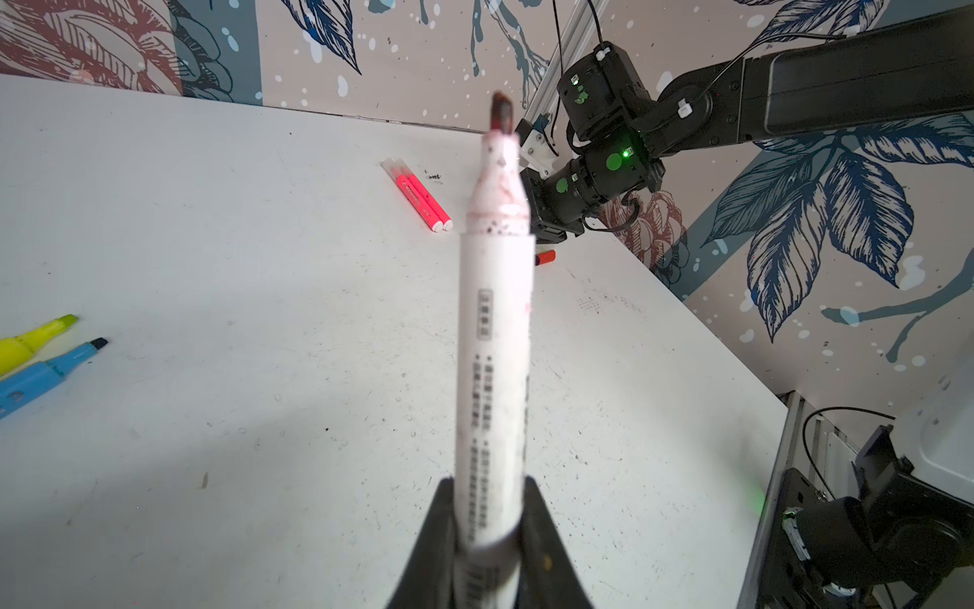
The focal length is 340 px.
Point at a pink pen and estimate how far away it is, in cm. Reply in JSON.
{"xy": [414, 180], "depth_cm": 47.1}
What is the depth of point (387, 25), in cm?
52.5
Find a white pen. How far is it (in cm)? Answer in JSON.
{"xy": [498, 239], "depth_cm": 6.2}
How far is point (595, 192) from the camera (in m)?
0.36
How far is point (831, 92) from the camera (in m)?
0.24
